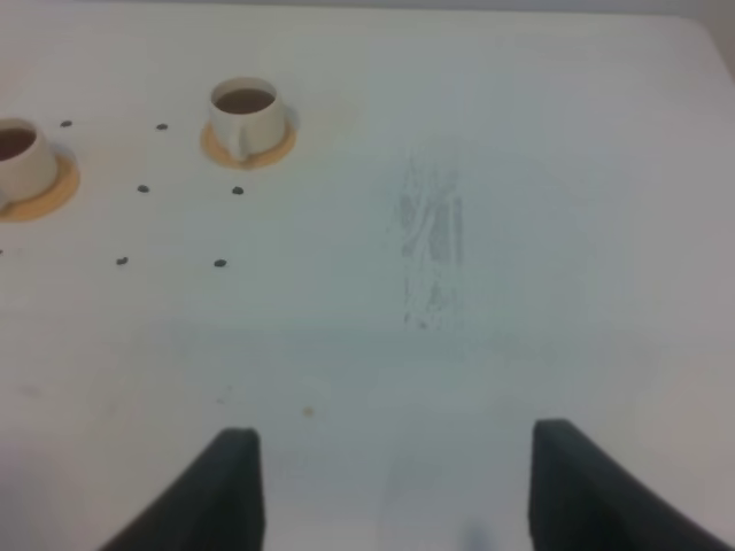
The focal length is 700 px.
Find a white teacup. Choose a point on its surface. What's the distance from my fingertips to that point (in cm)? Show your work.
Where the fingertips would meet: pixel (384, 450), depth ≈ 12.0 cm
White teacup: pixel (248, 126), depth ≈ 51.1 cm
Forward = object depth - fingertip depth = 51.1 - 12.0 = 39.1 cm
Right of the fingertips ≈ -9.1 cm
Down from the fingertips ≈ -13.9 cm
Total distance = sqrt(forward^2 + right^2 + down^2) = sqrt(39.1^2 + (-9.1)^2 + (-13.9)^2) = 42.5 cm
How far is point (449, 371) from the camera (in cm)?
41.1
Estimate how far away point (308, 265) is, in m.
0.47
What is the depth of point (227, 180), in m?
0.52
